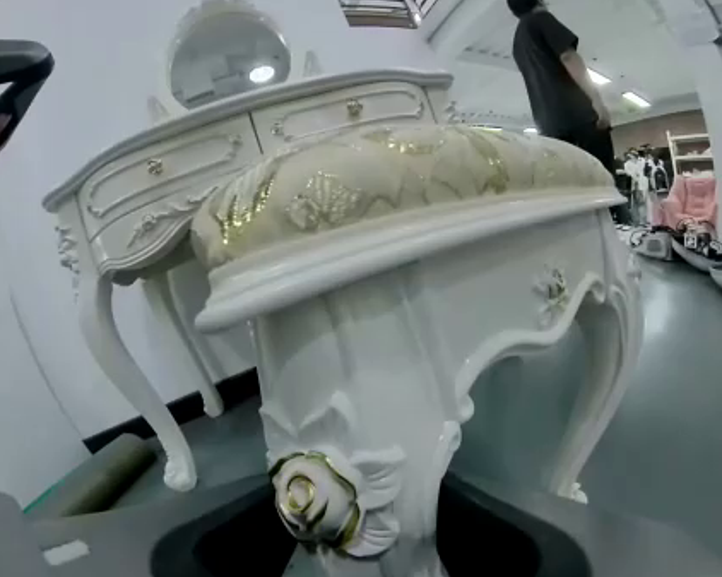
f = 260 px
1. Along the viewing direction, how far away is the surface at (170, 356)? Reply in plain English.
In camera coordinates, the surface at (170, 356) has a depth of 76.7 centimeters.
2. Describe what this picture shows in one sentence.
A white carved stool with a cream and gold patterned cushion stands close to the camera, in front of a matching dressing table with a mirror, while a person in black stands in the background.
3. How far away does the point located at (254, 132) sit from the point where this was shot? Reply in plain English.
The estimated depth of the point located at (254, 132) from the camera is 47.0 centimeters.
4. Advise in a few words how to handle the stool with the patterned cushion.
Grip gently, avoiding the carved flowers.
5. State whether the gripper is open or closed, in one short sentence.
The gripper is open, with its two dark fingers apart.
